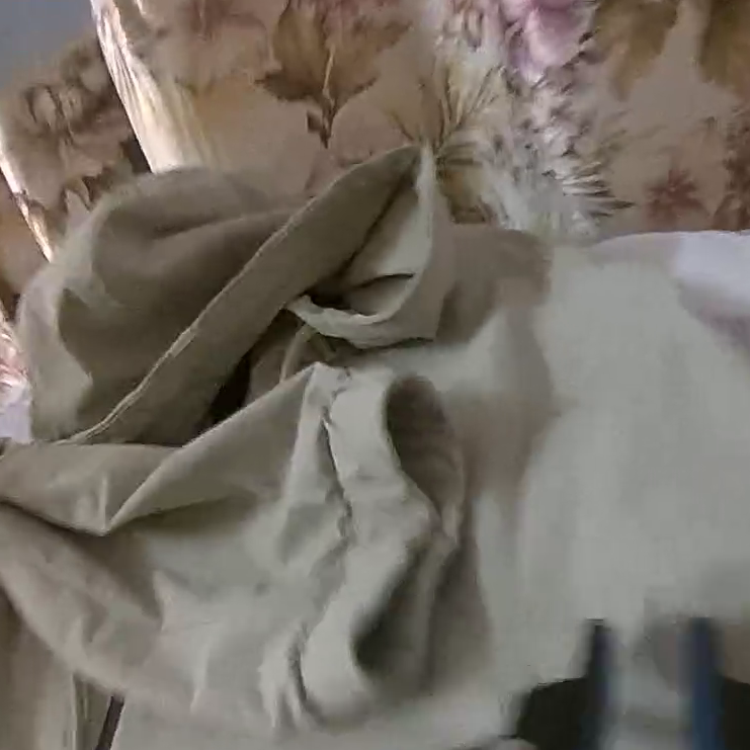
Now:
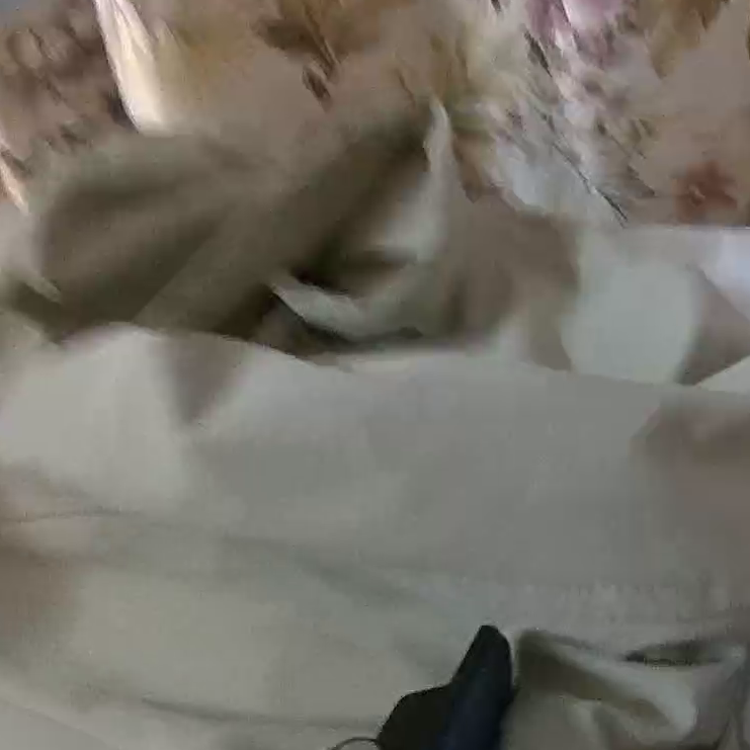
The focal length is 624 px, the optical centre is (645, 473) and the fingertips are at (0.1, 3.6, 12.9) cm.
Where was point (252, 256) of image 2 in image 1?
[276, 283]
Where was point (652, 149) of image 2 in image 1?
[621, 164]
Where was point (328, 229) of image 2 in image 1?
[340, 256]
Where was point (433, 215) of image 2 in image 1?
[426, 238]
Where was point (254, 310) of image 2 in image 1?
[279, 330]
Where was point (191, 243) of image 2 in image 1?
[227, 271]
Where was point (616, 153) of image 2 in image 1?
[589, 171]
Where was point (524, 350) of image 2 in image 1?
[508, 350]
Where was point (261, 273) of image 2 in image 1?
[284, 298]
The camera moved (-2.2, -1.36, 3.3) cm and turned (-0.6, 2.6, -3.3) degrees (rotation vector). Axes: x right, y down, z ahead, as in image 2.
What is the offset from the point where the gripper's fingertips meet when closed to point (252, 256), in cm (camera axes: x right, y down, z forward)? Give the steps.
In image 1: (276, 283)
Lens distortion: too large to triangulate
Estimated depth ≈ 17.2 cm
Right of the camera ≈ -13.4 cm
Down from the camera ≈ -7.4 cm
From the fingertips = (right, down, depth) - fingertips = (-13.4, -7.4, 17.2) - (0.1, 3.6, 12.9) = (-13.5, -11.0, 4.3) cm
Would closing now pinch that exact spot? no
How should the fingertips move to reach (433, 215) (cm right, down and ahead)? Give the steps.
In image 1: (426, 238)
Lens distortion: too large to triangulate
Estimated depth ≈ 17.6 cm
Right of the camera ≈ -6.6 cm
Down from the camera ≈ -8.1 cm
From the fingertips = (right, down, depth) - fingertips = (-6.6, -8.1, 17.6) - (0.1, 3.6, 12.9) = (-6.7, -11.7, 4.7) cm
Would closing now pinch that exact spot? no
